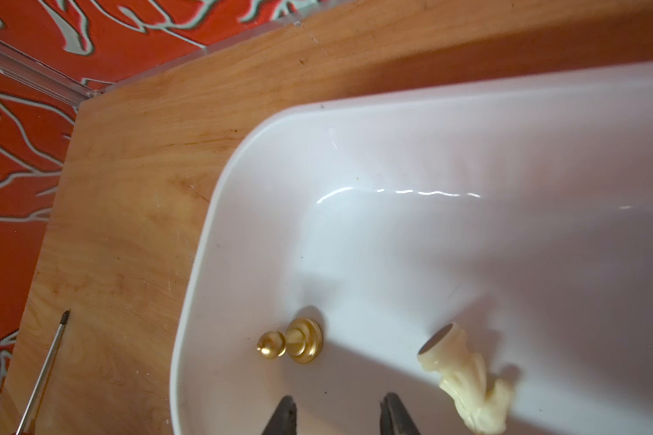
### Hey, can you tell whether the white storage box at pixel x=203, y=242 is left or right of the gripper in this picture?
left

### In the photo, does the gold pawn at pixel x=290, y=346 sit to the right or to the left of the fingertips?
left

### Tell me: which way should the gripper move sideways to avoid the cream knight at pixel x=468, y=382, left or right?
left

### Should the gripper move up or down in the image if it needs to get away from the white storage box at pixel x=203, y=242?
down

